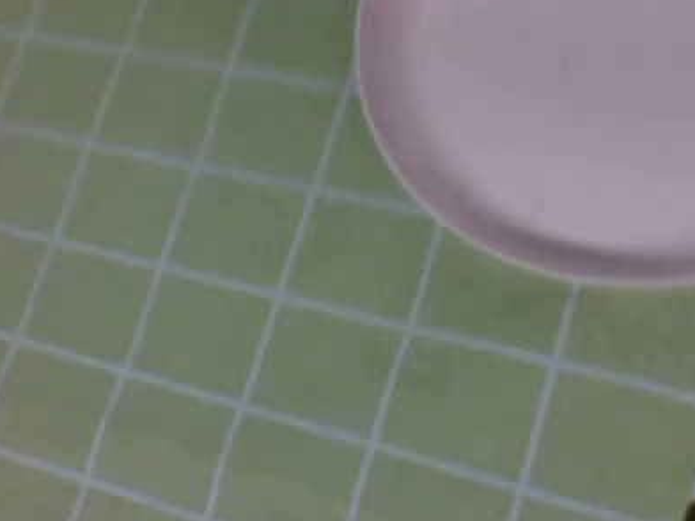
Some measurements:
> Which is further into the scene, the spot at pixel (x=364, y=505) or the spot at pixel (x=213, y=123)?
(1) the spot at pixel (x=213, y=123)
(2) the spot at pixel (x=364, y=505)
(1)
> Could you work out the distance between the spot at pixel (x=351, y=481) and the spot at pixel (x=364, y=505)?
0.9 cm
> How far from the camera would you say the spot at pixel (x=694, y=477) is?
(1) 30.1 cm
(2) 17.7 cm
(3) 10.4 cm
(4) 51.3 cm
(1)
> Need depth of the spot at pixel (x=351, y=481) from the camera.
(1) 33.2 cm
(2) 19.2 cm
(1)
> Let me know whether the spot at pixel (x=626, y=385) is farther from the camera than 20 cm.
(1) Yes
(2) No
(1)
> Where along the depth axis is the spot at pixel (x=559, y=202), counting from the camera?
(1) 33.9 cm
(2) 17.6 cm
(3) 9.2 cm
(1)
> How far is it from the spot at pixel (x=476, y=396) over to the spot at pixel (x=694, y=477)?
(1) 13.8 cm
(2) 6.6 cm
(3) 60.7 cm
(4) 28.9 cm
(2)
